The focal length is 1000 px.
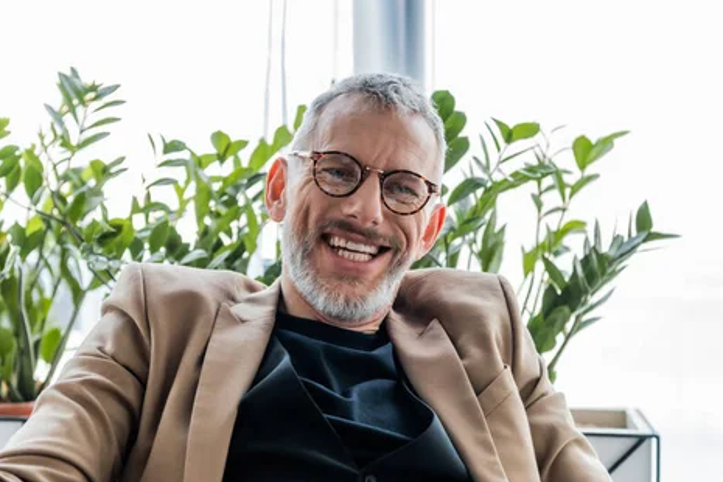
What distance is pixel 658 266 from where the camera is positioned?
272cm

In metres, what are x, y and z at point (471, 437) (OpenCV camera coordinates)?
(0.17, 0.30, 1.51)

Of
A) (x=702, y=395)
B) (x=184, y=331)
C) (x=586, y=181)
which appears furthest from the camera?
(x=702, y=395)

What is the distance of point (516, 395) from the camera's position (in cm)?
157

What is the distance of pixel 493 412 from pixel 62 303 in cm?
161

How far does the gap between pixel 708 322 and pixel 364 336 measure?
4.53 feet

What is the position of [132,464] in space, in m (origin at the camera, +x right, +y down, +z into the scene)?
(-0.32, 0.32, 1.43)

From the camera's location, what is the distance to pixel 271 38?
2.74 meters

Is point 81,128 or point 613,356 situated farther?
point 613,356

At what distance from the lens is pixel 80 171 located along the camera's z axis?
2384 mm

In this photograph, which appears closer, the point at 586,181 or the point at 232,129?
the point at 586,181

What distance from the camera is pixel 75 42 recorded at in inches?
114

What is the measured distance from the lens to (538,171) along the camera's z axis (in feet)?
6.95

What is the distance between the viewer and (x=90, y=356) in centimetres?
146

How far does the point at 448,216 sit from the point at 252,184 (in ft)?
1.44

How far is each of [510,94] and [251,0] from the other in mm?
775

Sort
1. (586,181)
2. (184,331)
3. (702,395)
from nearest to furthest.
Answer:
(184,331) → (586,181) → (702,395)

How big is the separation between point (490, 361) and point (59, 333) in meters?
1.20

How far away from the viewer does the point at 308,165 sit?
1.64 metres

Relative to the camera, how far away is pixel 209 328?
1.54 meters

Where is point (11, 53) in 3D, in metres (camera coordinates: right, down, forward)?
(-1.01, -0.54, 2.90)

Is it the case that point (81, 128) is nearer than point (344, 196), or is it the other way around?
point (344, 196)

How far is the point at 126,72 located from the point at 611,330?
1539 mm
